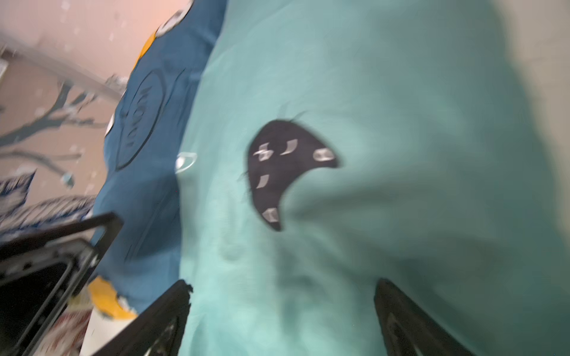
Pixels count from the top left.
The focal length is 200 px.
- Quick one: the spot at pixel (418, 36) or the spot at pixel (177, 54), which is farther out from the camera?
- the spot at pixel (177, 54)
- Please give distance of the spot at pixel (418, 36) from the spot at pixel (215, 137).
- 16.8 cm
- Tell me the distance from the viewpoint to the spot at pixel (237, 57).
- 19.8 cm
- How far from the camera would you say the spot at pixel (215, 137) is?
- 19.4 cm
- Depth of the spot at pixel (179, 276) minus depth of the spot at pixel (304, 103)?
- 10.0 cm
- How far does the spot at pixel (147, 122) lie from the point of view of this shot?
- 31.2 cm
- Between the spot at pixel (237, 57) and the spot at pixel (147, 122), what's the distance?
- 20.4 cm
